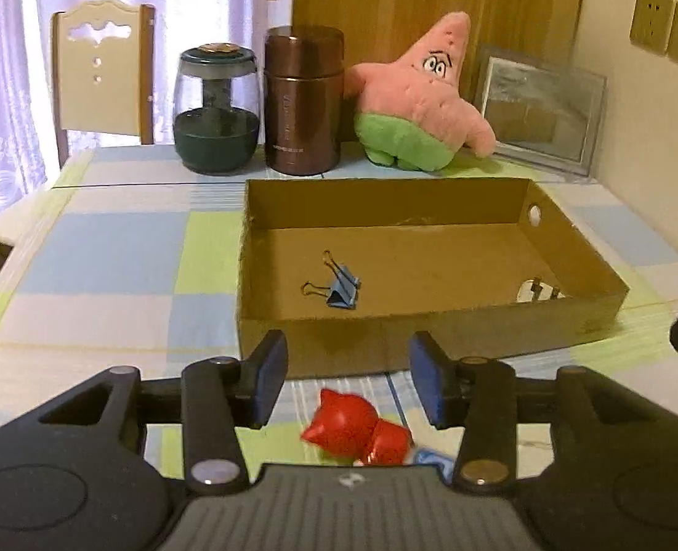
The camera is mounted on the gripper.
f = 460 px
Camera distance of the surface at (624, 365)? 36.7 centimeters.
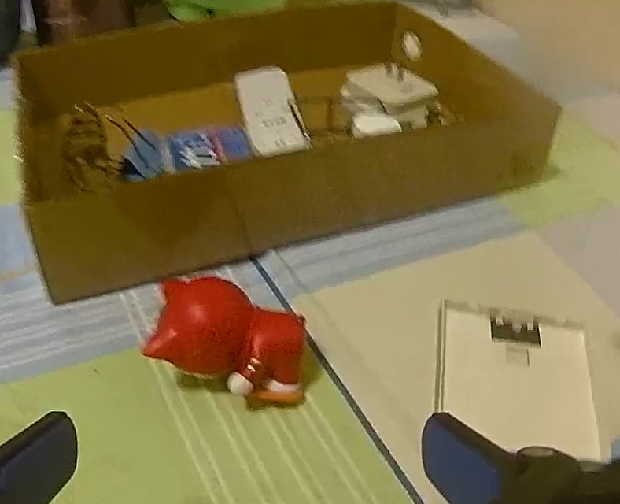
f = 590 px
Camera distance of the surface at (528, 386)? 26.9 centimeters.
